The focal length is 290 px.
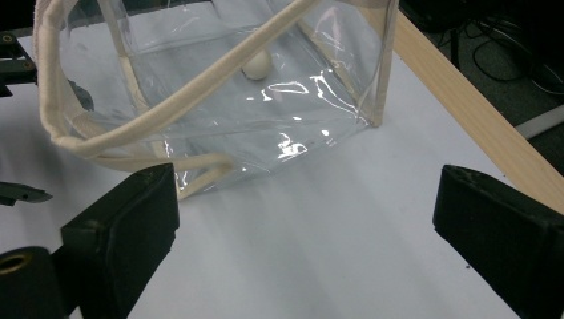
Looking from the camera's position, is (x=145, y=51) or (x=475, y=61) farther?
(x=475, y=61)

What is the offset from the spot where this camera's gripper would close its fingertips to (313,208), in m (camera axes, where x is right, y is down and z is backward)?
(0.023, 0.043, -0.178)

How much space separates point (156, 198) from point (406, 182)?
0.29 metres

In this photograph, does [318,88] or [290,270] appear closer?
[290,270]

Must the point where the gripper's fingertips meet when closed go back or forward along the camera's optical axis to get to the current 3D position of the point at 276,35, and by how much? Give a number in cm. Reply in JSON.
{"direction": "forward", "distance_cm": 3.6}

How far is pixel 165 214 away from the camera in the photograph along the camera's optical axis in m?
0.08

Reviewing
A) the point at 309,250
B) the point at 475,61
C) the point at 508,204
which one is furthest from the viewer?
the point at 475,61

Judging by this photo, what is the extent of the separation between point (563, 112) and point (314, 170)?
1.51 m

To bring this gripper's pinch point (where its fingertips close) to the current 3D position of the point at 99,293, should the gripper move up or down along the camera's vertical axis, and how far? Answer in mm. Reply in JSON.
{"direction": "down", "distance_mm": 21}

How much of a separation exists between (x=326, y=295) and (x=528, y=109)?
149.7 centimetres

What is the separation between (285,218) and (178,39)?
10.65 inches

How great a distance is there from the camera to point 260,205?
11.26 inches

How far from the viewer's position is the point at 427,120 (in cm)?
36.1

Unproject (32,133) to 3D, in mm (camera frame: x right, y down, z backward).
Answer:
(-256, -26, -295)

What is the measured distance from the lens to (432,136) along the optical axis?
35.0cm

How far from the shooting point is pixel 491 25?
145.3 centimetres

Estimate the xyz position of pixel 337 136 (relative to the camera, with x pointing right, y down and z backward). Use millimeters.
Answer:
(64, -26, -334)

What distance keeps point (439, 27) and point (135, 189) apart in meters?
1.69

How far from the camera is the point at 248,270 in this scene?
0.26 metres

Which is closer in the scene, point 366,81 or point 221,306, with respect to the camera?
point 221,306

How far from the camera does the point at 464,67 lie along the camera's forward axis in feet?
4.42

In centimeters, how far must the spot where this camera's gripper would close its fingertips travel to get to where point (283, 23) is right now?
8.4

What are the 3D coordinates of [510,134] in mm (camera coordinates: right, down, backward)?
(312, -33, -392)

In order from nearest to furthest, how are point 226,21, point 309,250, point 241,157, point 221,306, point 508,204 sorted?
point 508,204
point 221,306
point 309,250
point 241,157
point 226,21

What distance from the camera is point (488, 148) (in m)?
0.38

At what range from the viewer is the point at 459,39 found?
1435 mm

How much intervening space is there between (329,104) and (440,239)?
19.2 centimetres
